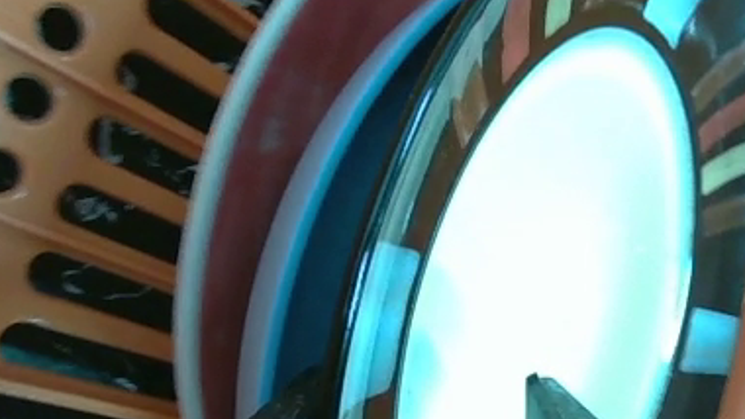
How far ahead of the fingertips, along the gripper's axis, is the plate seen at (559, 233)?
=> 5.3 cm.
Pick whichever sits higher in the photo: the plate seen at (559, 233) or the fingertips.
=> The plate seen at (559, 233).
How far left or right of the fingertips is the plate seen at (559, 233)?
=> Right by 2.9 cm.
